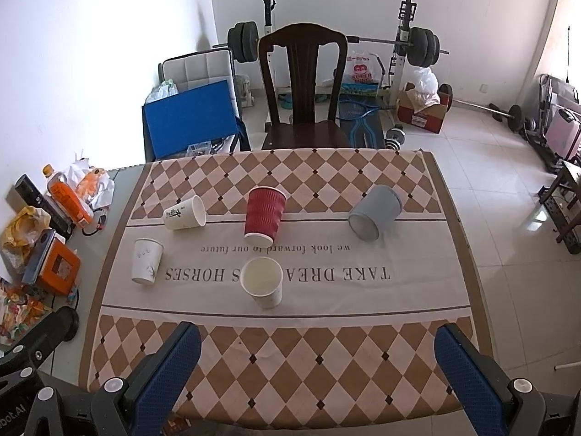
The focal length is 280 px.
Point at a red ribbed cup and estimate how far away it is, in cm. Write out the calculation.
Location: (264, 217)
Opposite edges: (260, 246), (268, 186)
Span in the image = √((268 - 260)² + (246 - 186)²) = 61 px
True span ≈ 12.7 cm
Distance = focal length × true span / span in the image = 280 × 12.7 / 61 = 58.3 cm
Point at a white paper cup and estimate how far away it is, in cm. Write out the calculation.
Location: (265, 281)
Opposite edges: (240, 282), (282, 282)
Span in the image = 282 - 240 = 42 px
True span ≈ 7.4 cm
Distance = focal length × true span / span in the image = 280 × 7.4 / 42 = 49.3 cm
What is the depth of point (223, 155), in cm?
77.7
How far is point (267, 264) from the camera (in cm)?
48.9
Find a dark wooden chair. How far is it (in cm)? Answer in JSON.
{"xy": [302, 88], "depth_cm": 125.3}
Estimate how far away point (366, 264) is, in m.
0.586
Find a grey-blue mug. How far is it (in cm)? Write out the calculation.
Location: (374, 212)
Opposite edges: (355, 235), (395, 192)
Span in the image = √((395 - 355)² + (235 - 192)²) = 59 px
True span ≈ 12.8 cm
Distance = focal length × true span / span in the image = 280 × 12.8 / 59 = 60.7 cm
